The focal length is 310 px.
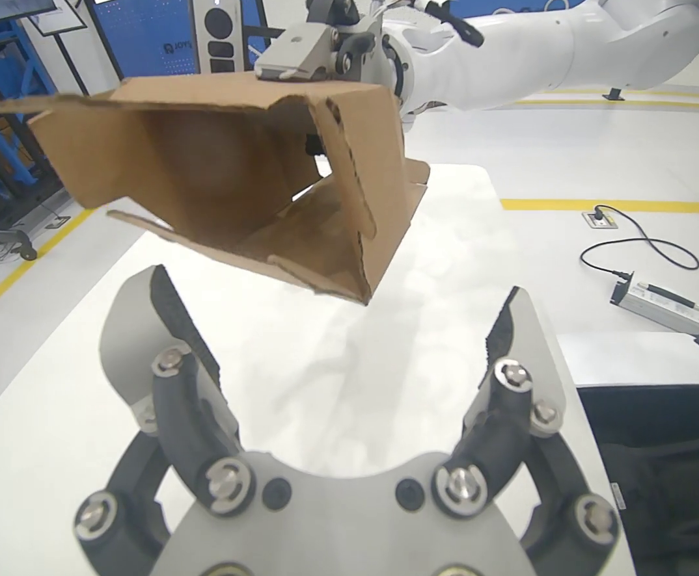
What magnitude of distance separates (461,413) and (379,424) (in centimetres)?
7.6

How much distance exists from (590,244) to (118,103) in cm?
163.3

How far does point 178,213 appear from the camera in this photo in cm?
13.6

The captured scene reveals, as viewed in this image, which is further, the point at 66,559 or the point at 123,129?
the point at 66,559

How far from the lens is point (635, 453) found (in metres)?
0.517

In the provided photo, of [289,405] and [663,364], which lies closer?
[289,405]

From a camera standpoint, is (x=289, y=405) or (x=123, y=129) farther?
(x=289, y=405)

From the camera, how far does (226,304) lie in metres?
0.393

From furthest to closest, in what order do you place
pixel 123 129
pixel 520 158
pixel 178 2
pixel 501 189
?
pixel 178 2, pixel 520 158, pixel 501 189, pixel 123 129

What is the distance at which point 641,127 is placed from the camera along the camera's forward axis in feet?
6.793

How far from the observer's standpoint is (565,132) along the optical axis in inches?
82.26

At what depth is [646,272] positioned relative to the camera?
1.150 meters

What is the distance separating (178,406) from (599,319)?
1.316 metres

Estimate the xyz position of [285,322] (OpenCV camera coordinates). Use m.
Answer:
(-0.075, 0.041, 0.367)

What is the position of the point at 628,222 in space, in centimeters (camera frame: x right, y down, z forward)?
(127.8, -29.7, 135.6)

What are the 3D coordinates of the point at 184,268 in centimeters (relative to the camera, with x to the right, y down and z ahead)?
(-23.8, -2.8, 44.4)

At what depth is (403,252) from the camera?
0.445 meters

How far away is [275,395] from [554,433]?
0.270 metres

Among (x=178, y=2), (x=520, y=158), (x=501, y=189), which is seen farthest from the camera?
(x=178, y=2)

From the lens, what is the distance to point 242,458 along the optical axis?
64mm

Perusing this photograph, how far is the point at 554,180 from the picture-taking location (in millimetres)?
1665

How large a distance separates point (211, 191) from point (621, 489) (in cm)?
71.5

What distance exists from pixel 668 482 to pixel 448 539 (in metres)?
0.720
